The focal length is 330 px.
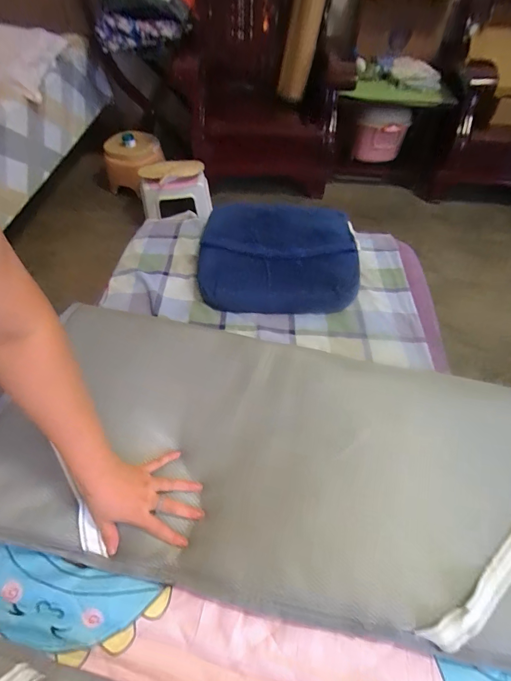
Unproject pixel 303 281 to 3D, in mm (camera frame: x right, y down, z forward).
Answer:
(112, -139, 784)

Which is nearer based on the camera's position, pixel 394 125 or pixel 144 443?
pixel 144 443

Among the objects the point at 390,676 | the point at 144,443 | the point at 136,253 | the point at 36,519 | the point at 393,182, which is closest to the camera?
the point at 390,676

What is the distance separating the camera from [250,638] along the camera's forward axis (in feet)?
1.399

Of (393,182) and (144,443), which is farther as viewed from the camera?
(393,182)

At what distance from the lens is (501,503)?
1.579 ft

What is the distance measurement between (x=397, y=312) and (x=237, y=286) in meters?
0.382

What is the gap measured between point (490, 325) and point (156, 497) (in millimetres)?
1259

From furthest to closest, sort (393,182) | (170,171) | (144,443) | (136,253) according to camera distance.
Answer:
1. (393,182)
2. (170,171)
3. (136,253)
4. (144,443)

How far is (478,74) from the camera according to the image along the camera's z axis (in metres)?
1.159

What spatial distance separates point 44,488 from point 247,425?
1.017ft

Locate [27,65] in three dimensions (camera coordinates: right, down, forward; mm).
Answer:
(-868, -1048, 1275)

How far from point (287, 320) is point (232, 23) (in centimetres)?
191.3

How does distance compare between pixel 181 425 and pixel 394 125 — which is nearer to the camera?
pixel 181 425

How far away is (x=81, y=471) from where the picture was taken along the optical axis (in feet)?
1.405

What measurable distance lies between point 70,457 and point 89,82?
1.950 m

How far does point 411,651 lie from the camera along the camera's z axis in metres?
0.414

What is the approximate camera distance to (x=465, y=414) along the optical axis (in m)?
0.564

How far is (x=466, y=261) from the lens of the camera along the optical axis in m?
1.477

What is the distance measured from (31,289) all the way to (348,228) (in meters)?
0.767

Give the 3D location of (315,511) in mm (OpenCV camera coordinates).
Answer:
(91, 262, 511)

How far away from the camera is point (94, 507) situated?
44.9cm

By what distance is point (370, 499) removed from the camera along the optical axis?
0.508 m
